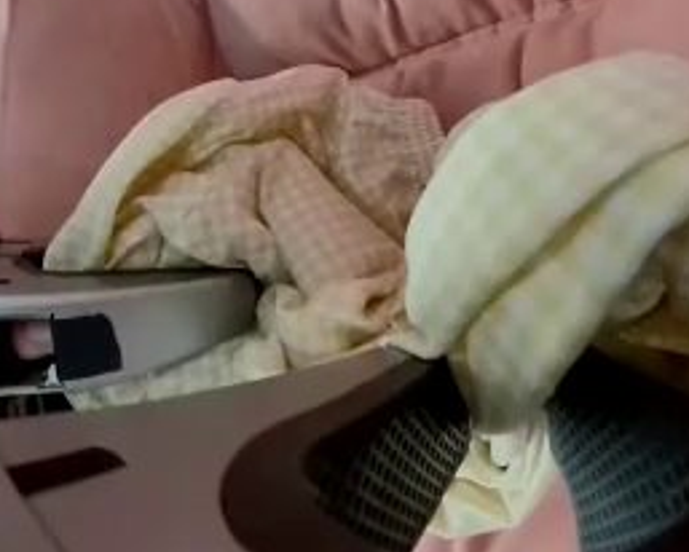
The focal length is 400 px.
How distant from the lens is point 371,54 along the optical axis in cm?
23.4

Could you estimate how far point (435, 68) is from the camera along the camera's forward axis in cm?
21.5

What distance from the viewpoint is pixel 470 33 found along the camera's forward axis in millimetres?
193

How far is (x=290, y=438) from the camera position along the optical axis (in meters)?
0.074

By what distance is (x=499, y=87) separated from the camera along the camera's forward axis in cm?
18.7

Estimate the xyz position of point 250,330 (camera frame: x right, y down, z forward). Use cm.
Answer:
(-3.6, 2.1, 17.0)

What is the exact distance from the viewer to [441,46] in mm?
209

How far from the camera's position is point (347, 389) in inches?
3.41

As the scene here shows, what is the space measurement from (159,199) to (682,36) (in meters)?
0.212

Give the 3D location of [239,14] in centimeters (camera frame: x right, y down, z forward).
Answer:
(-8.2, -16.5, 24.5)

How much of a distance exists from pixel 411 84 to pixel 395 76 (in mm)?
14

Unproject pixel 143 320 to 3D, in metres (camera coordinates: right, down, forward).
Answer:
(-0.065, 0.016, 0.142)

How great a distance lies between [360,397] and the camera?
3.29 inches

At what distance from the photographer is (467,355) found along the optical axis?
3.92 inches

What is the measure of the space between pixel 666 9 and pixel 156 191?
218mm

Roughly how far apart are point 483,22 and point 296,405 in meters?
0.206

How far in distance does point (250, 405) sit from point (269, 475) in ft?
0.060
